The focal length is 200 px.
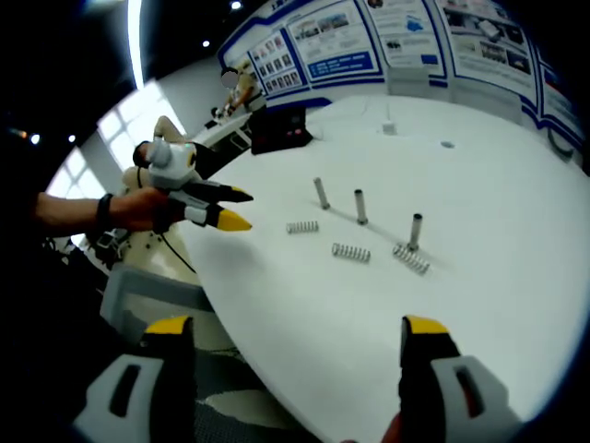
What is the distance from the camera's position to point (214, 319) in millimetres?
1107

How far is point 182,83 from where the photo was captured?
9.104 ft

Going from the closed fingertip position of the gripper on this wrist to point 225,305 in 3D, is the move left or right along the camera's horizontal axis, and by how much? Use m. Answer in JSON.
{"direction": "left", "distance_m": 0.112}

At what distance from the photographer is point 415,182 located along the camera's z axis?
30.0 centimetres

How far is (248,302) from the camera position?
9.93 inches

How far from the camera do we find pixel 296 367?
0.172 m

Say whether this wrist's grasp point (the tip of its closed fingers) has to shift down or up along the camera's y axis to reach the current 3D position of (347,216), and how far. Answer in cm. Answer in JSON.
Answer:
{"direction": "up", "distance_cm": 8.2}

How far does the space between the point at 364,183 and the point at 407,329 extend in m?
0.303

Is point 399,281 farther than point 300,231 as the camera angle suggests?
No

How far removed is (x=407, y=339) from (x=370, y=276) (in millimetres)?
143

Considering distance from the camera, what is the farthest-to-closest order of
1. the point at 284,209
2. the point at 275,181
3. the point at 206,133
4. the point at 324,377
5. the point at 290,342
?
the point at 206,133
the point at 275,181
the point at 284,209
the point at 290,342
the point at 324,377

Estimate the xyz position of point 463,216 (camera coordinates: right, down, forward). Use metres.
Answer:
(0.253, -0.019, 0.216)

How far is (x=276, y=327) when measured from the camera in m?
0.214

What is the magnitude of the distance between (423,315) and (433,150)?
380 mm

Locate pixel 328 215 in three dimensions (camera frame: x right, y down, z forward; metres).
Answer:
(0.051, -0.022, 0.318)

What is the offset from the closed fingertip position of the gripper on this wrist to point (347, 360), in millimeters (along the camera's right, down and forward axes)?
(46, 74, 36)

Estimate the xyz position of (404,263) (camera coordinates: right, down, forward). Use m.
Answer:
(0.133, 0.043, 0.213)

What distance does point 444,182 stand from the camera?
274 mm

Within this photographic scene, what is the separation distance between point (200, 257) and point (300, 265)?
224 mm

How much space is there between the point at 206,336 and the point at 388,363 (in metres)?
1.258

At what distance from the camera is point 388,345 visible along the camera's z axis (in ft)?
0.514

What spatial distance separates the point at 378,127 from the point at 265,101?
2338mm

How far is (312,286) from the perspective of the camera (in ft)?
0.783

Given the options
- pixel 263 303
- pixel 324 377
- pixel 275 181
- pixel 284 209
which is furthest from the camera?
pixel 275 181

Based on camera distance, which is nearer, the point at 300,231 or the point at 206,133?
the point at 300,231

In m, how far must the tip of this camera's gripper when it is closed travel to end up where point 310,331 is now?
0.091

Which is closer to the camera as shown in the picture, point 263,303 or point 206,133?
point 263,303
